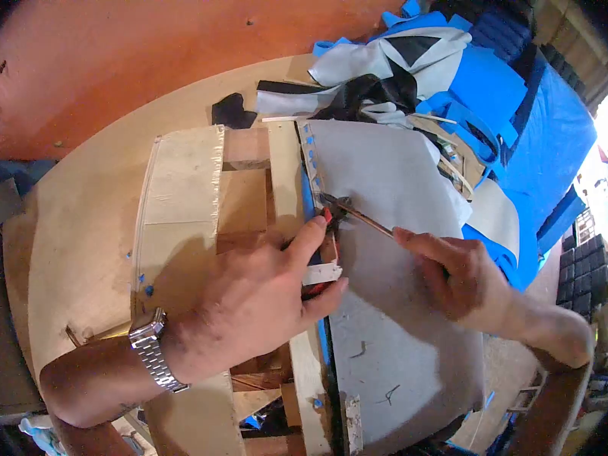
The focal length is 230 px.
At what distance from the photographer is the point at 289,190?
0.239 m

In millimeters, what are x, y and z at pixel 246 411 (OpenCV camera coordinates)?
(-145, 479, 455)

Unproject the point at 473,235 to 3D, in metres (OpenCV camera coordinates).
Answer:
(1.299, 0.057, 1.448)

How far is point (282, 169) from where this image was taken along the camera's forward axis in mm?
249

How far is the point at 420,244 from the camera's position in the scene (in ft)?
0.585

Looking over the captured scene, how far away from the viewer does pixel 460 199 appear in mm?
850

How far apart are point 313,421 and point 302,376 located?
0.048 m

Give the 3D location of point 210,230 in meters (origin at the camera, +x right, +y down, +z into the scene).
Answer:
(-0.088, 0.003, 0.208)

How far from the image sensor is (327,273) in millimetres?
180

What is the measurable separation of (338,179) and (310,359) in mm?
179

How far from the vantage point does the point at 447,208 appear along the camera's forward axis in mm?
259

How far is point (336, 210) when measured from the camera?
22.9 cm

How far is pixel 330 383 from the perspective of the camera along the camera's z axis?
0.169m

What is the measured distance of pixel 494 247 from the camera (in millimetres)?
1549
